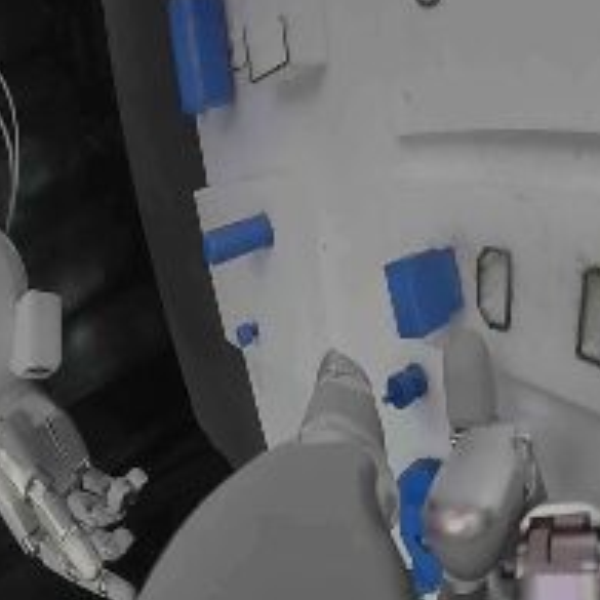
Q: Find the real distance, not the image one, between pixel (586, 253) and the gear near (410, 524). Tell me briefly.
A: Somewhere around 144 mm.
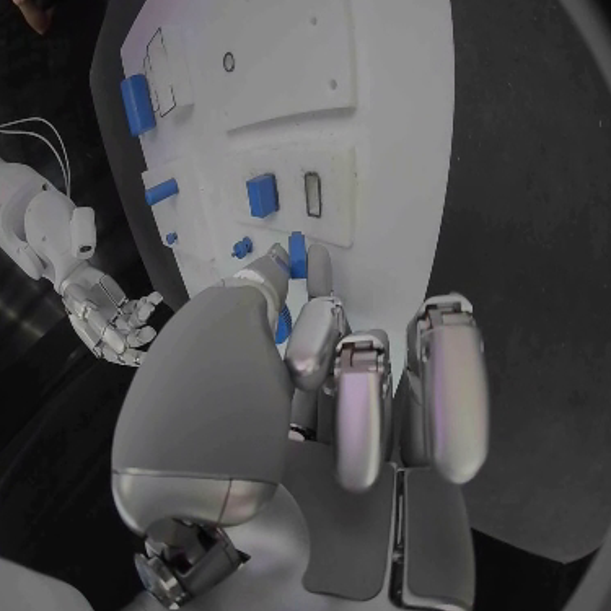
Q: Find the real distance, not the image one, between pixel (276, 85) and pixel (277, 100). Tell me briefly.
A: Somewhere around 8 mm.
